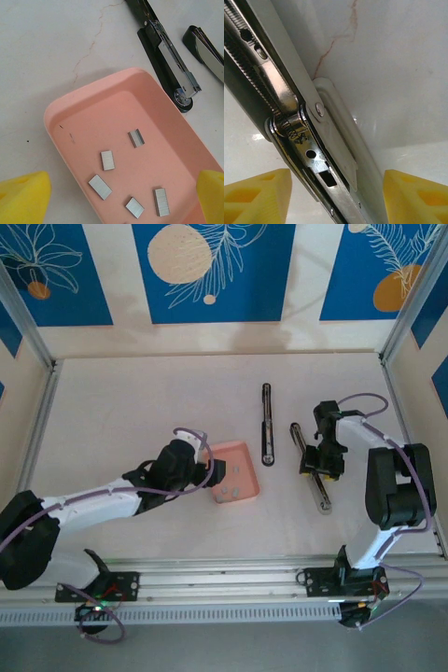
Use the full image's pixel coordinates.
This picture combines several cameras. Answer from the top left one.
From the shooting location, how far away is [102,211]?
0.180 m

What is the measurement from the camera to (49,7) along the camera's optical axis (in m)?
0.268

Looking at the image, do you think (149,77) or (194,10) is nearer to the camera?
(149,77)

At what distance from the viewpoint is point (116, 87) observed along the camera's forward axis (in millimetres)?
227

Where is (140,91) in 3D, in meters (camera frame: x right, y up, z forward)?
(0.037, 0.027, 0.233)

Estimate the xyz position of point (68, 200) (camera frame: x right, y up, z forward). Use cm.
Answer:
(-4.2, -8.5, 17.8)

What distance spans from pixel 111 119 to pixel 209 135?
0.147 m

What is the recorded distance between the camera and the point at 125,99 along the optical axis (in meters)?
0.239

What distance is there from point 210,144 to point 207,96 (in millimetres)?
81

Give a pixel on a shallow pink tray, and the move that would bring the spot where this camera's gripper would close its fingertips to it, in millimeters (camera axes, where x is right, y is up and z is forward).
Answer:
(75, 109), offset (-47, 37, 117)

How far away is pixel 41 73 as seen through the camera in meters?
0.223

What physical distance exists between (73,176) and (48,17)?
0.218 meters

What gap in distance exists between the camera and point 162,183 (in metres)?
0.208

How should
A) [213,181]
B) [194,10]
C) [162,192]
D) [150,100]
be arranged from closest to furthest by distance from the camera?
1. [213,181]
2. [162,192]
3. [150,100]
4. [194,10]

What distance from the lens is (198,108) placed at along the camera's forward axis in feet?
0.890

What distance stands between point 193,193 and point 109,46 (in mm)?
226

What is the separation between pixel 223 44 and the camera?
0.362m

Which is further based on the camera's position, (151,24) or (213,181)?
(151,24)
